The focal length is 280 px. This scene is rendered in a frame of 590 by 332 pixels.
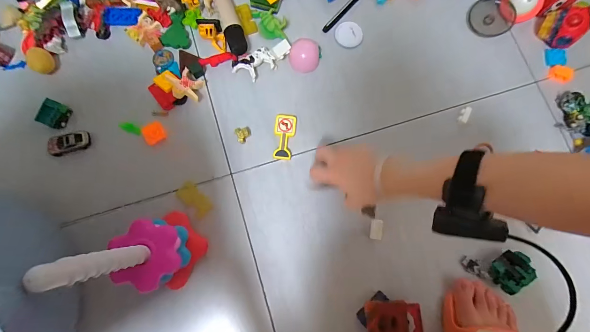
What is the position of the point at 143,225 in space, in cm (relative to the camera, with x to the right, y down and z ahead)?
(-21.0, 8.2, 38.7)

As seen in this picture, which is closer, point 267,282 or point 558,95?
point 267,282

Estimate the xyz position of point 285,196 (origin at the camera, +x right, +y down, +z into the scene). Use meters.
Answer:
(-0.016, 0.052, 0.484)

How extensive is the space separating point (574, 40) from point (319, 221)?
56.7 centimetres

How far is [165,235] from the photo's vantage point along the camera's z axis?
15.04 inches

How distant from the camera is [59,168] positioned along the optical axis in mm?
476

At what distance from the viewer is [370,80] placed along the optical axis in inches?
20.57

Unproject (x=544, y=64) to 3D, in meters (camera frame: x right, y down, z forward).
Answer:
(0.480, -0.195, 0.539)

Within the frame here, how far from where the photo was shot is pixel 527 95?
1.739 feet

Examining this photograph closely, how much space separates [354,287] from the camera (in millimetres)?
455

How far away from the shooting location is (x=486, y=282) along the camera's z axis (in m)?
0.45

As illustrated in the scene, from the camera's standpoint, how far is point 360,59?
53.1 cm

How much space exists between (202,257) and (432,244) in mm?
380

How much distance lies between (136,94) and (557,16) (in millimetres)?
786

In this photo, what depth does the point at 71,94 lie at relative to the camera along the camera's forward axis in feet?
1.72

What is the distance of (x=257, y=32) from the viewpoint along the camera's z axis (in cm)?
54.1

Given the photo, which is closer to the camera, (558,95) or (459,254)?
(459,254)

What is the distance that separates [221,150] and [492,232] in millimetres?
408

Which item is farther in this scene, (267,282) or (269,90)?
(269,90)

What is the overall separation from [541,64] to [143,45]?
2.508ft

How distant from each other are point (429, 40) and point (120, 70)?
1.954 ft
